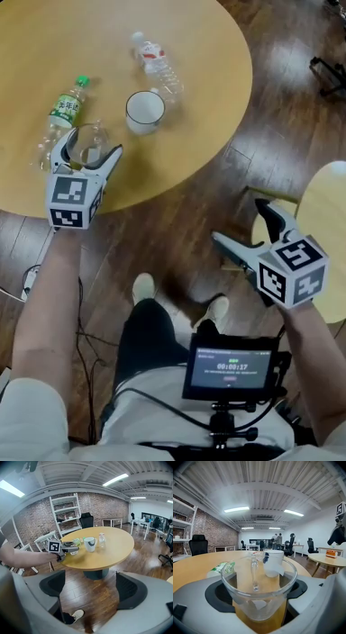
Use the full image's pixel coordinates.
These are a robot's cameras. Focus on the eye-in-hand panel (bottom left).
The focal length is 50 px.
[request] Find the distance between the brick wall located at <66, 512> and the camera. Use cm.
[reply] Approximately 205.6 cm
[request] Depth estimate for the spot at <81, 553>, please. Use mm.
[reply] Approximately 383 mm
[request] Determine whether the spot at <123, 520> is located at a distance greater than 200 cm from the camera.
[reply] Yes
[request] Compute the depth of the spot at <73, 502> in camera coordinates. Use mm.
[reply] Approximately 1937 mm
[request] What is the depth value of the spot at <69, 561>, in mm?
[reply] Approximately 333 mm
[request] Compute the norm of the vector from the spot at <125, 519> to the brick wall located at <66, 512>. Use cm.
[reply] Approximately 540.3 cm
